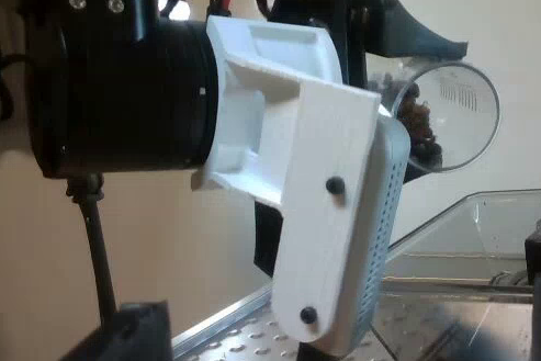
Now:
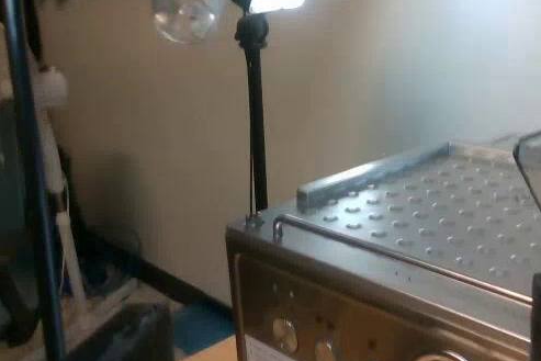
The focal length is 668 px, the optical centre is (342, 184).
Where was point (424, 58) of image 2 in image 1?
hidden
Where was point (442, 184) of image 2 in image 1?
hidden
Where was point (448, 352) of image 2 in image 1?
out of view
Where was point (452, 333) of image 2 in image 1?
out of view
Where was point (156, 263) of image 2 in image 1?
out of view
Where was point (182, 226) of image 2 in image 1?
out of view
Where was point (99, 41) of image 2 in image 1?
out of view
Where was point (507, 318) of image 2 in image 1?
out of view
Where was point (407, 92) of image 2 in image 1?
hidden
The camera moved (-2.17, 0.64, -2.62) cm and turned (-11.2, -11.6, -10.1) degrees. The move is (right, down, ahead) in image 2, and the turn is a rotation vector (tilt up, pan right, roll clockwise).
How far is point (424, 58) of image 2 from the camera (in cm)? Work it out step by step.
Same point in image 1: hidden, so can't triangulate
Estimated depth ≈ 133.1 cm
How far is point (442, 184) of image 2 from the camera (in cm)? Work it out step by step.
Same point in image 1: hidden, so can't triangulate
Estimated depth ≈ 41.7 cm
